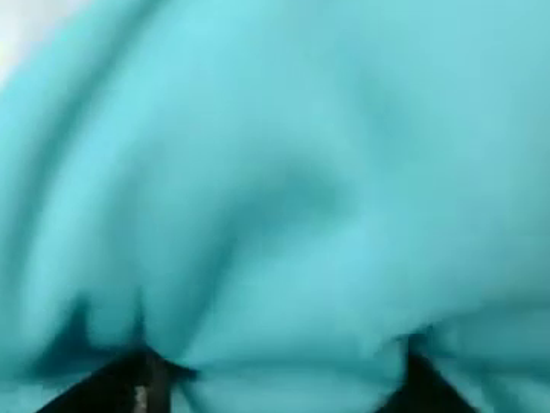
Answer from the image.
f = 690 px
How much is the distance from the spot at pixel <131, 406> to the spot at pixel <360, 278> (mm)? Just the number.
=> 43
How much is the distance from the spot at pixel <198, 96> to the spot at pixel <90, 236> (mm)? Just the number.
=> 28
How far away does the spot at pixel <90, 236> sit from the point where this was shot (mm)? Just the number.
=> 107
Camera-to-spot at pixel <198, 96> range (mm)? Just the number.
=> 104
